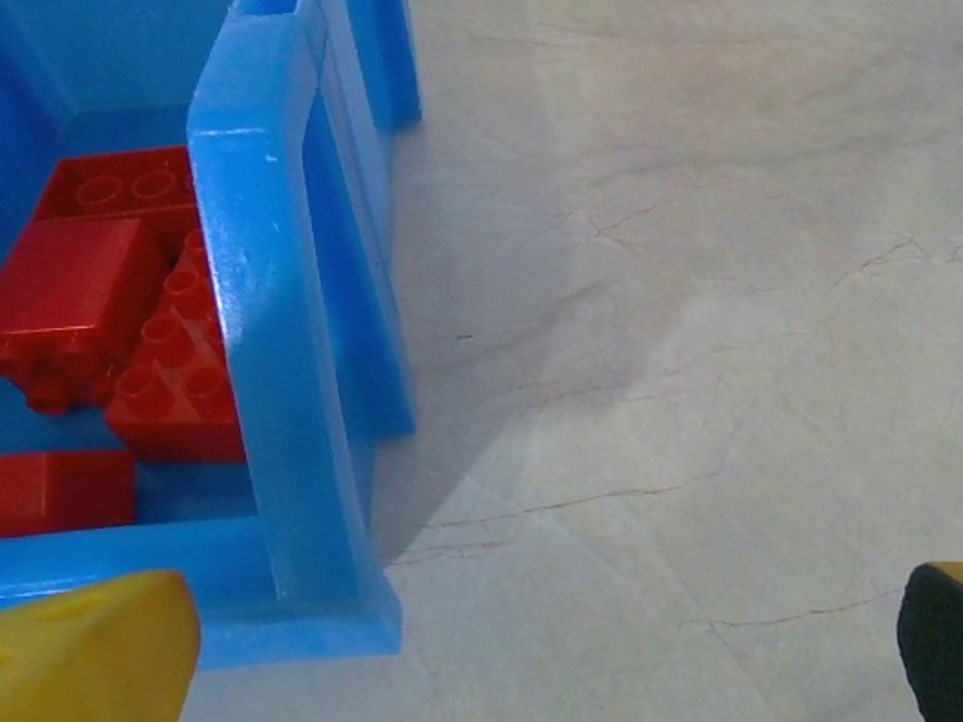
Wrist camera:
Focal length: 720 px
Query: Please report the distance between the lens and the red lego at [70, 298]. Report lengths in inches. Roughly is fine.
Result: About 7in.
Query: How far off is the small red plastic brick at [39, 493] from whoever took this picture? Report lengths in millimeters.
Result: 148mm from the camera.
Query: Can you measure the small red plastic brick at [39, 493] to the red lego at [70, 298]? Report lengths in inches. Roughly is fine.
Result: ~2in
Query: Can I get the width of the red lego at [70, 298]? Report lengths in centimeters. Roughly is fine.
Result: Looks like 4cm.
